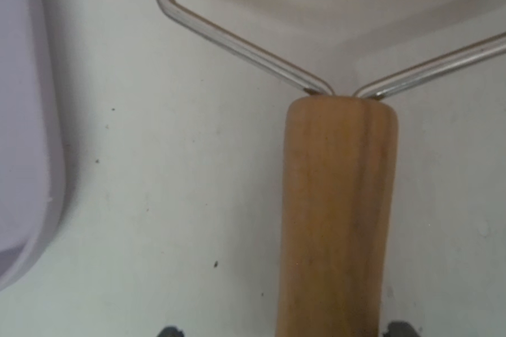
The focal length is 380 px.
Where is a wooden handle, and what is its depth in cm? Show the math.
Position in the image: (340, 319)
Edges: (280, 269), (381, 276)
Size in the image = √((381 − 280)² + (276 − 269)²) = 101 px
Real size ≈ 2.3 cm
Depth = focal length × real size / size in the image = 380 × 2.3 / 101 = 8.7 cm
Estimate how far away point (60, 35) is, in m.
0.144
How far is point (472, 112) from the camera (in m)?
0.117
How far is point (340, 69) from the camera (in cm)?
12.5
